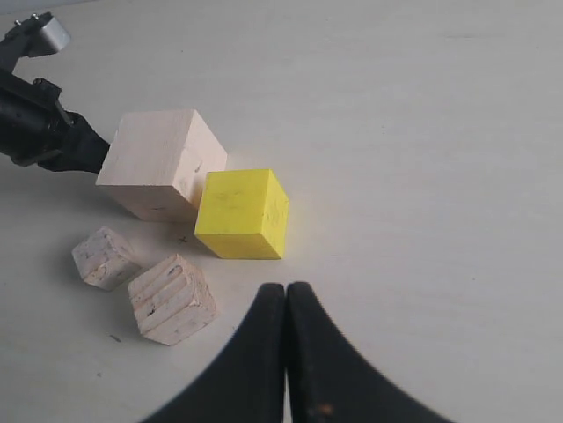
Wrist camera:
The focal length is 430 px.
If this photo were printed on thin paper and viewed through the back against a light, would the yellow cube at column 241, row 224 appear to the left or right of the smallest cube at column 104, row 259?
left

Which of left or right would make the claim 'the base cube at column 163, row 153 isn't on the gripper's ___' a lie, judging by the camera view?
left

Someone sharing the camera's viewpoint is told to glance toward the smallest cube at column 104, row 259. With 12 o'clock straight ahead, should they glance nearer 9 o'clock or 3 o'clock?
9 o'clock

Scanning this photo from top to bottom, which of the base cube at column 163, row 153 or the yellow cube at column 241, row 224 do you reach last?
the yellow cube

